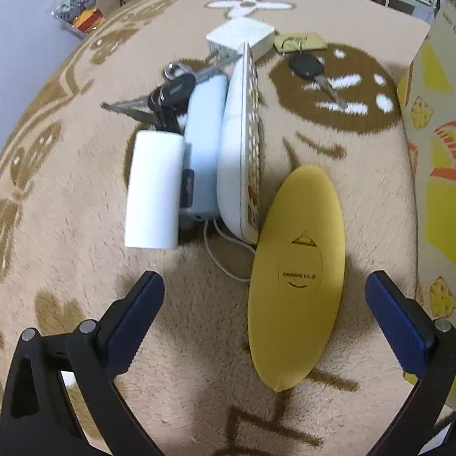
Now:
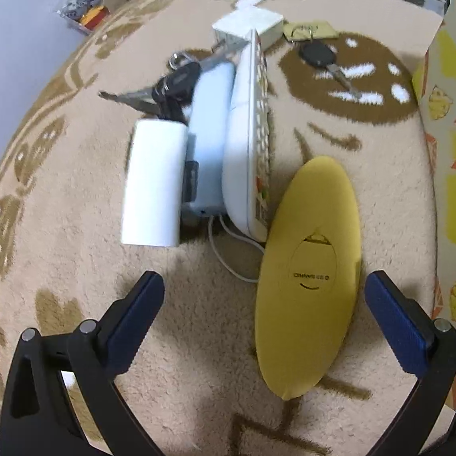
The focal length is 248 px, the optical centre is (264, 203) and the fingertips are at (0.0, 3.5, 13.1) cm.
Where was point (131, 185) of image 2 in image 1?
[132, 192]
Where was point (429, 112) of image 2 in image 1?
[411, 121]
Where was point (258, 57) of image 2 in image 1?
[250, 71]
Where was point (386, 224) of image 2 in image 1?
[368, 227]
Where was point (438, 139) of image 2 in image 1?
[419, 147]
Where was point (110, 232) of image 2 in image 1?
[109, 235]
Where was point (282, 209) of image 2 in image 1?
[272, 214]
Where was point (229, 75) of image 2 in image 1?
[222, 87]
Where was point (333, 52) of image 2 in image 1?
[321, 63]
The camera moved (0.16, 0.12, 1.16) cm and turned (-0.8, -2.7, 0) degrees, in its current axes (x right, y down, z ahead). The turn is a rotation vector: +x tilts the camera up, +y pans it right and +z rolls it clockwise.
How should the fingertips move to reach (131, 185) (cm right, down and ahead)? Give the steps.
Match in image 1: (132, 192)
Lens distortion: noticeable, but triangulation still works here
With the camera's turn undone = (132, 192) rotated by (0.8, 2.7, 0) degrees = (147, 189)
Shift in x = 147 - 131 = 16 px
Pixels from centre = 147 - 264 = -117 px
Depth = (focal length * move right - pixels from centre * move ahead) / shift = (248 * 0.16 - (-117) * 1.16) / 16 = (39.68 - (-135.72)) / 16 = 175.4 / 16 = 11.0 cm
Right of the camera ~ -6.6 cm
Down from the camera ~ -0.9 cm
Offset = (right, down, depth) - fingertips = (-6.6, -0.9, 11.0) - (0.0, 3.5, 13.1) = (-6.6, -4.4, -2.1) cm
Between the fingers? no
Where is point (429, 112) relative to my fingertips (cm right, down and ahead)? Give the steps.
Match in image 1: (411, 121)
Lens distortion: too large to triangulate
Estimated depth ~ 14.6 cm
Right of the camera ~ 12.3 cm
Down from the camera ~ -6.8 cm
Offset = (right, down, depth) - fingertips = (12.3, -6.8, 14.6) - (0.0, 3.5, 13.1) = (12.3, -10.3, 1.5) cm
Between the fingers? no
